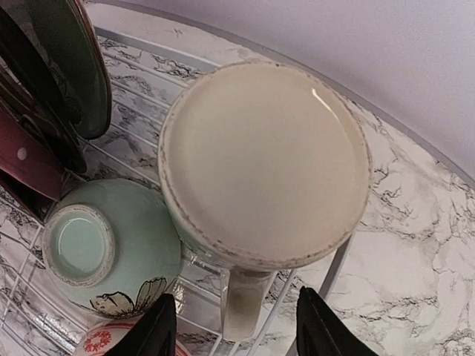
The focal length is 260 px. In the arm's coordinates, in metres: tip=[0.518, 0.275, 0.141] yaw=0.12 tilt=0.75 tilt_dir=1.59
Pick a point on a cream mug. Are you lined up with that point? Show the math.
Cream mug: at (264, 163)
Going straight down, the gripper lands at: (230, 298)
Error right in the picture ~ 0.007 m
Error up in the picture ~ 0.049 m
Picture right, in the arm's axes = (cos(yaw), sin(yaw)) = (cos(0.12), sin(0.12)) = (0.993, 0.120)
Picture up, in the arm's axes = (-sin(yaw), cos(yaw)) = (-0.120, 0.993)
Move = error right * picture right + error up * picture up = 0.007 * (0.993, 0.120) + 0.049 * (-0.120, 0.993) = (0.001, 0.049) m
Target = tip + move = (0.518, 0.275) + (0.001, 0.049) = (0.519, 0.324) m
Length of the move = sqrt(0.001**2 + 0.049**2) = 0.049 m
Lined up (within 0.02 m)? 0.049 >= 0.02, so no
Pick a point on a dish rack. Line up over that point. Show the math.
Dish rack: at (38, 320)
Going straight down, the gripper lands at: (230, 298)
Error right in the picture ~ -0.191 m
Error up in the picture ~ -0.067 m
Picture right, in the arm's axes = (cos(yaw), sin(yaw)) = (cos(0.12), sin(0.12)) = (0.993, 0.120)
Picture up, in the arm's axes = (-sin(yaw), cos(yaw)) = (-0.120, 0.993)
Move = error right * picture right + error up * picture up = -0.191 * (0.993, 0.120) + (-0.067) * (-0.120, 0.993) = (-0.182, -0.089) m
Target = tip + move = (0.518, 0.275) + (-0.182, -0.089) = (0.336, 0.186) m
Length of the move = sqrt((-0.182)**2 + (-0.089)**2) = 0.203 m
Lined up already (within 0.02 m)? 0.203 >= 0.02, so no
